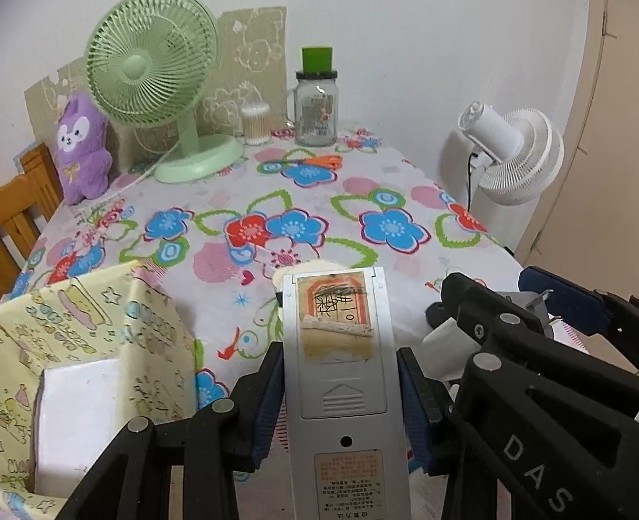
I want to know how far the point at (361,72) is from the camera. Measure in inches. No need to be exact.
22 in
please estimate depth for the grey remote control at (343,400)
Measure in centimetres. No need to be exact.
9 cm
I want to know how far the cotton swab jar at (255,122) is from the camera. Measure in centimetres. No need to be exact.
50 cm
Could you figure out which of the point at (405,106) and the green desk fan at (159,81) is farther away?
the point at (405,106)
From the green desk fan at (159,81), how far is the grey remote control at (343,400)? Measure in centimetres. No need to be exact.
41 cm
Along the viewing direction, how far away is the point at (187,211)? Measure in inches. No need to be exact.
14 in
